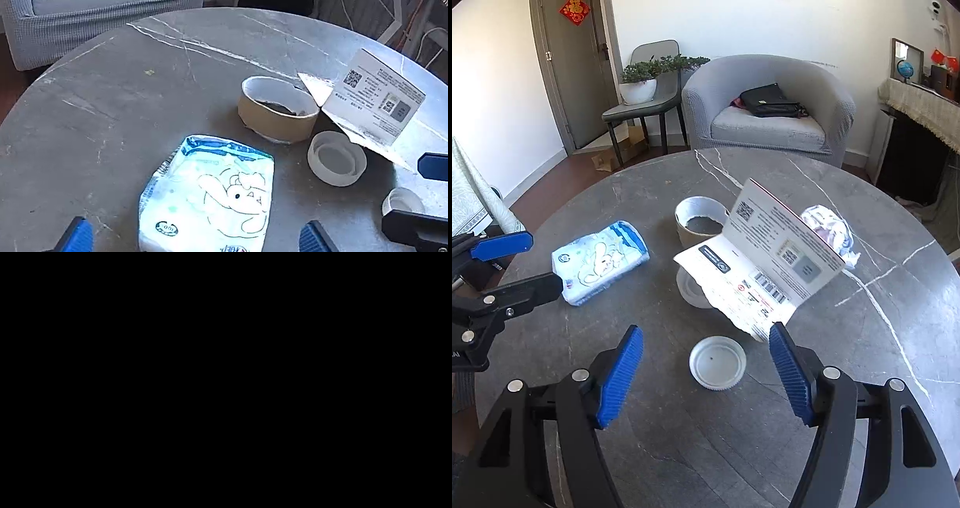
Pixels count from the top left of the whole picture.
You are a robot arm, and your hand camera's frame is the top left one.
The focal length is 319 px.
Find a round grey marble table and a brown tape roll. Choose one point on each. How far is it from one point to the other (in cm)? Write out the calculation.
Round grey marble table: pixel (104, 126), depth ≈ 20.6 cm
Brown tape roll: pixel (276, 115), depth ≈ 19.7 cm
Offset in the image plane ≈ 11.2 cm
Depth offset = 20.6 - 19.7 = 0.9 cm
Distance = √(offset in the image plane² + depth offset²) = √(11.2² + 0.9²) = 11.2 cm
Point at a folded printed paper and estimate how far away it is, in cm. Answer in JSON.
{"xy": [377, 95], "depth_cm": 19.3}
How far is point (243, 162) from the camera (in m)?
0.17
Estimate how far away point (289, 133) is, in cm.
20.3
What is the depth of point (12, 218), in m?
0.15
